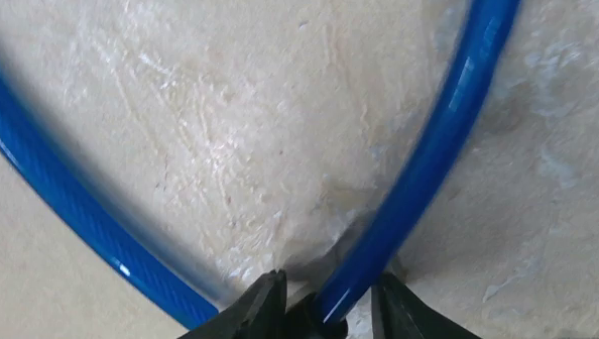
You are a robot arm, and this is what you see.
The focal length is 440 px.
Which is farther away in this picture, pixel 189,168 or pixel 491,85? Answer in a sentence. -> Looking at pixel 189,168 and pixel 491,85, the one further back is pixel 189,168.
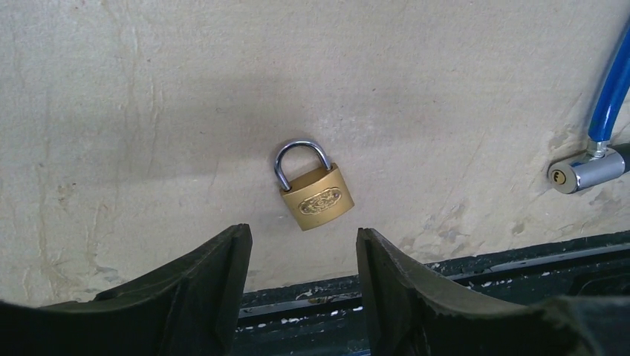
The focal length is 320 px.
Which is farther away in this picture, pixel 27,44 or pixel 367,200? Answer in a sentence. -> Looking at pixel 27,44 and pixel 367,200, the one further back is pixel 367,200.
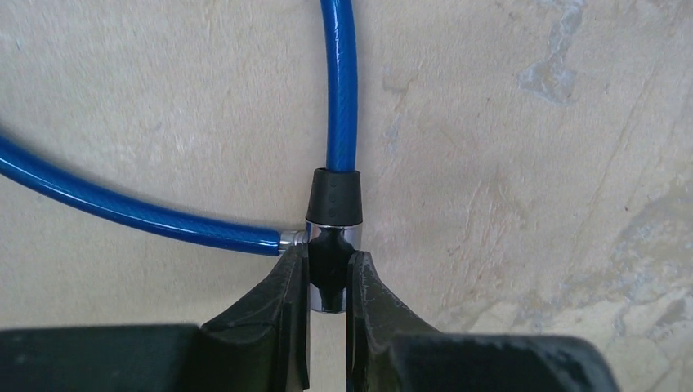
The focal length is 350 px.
Which is farther away in this picture, pixel 364,53 or pixel 414,253? Answer in a sentence. -> Looking at pixel 364,53 and pixel 414,253, the one further back is pixel 414,253.
